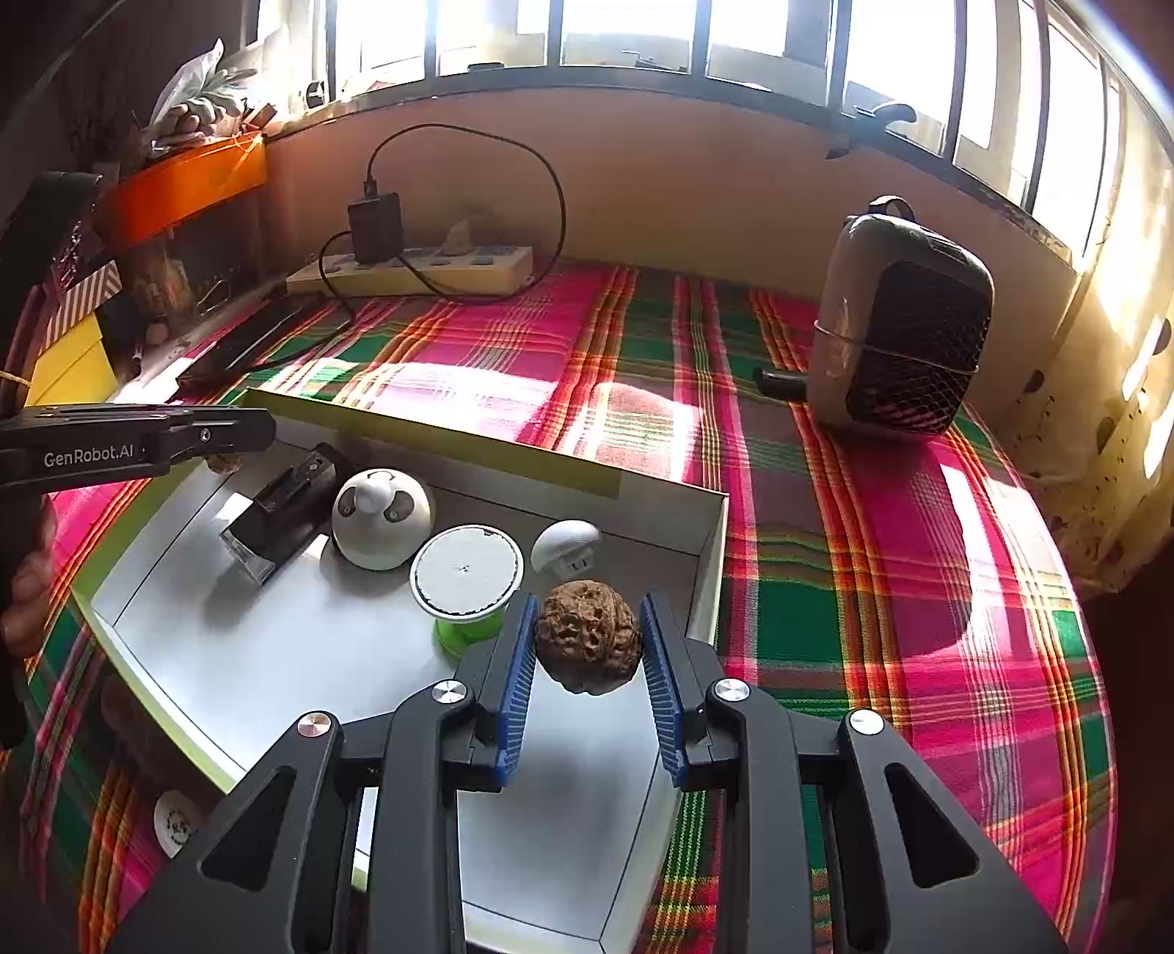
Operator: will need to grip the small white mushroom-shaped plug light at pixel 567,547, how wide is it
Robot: 1.9 cm.
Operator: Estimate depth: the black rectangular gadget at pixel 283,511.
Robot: 15.1 cm.
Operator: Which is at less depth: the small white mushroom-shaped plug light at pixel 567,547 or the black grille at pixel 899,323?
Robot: The small white mushroom-shaped plug light.
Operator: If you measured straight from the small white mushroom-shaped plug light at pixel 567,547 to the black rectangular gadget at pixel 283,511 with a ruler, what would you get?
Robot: 11.5 cm.
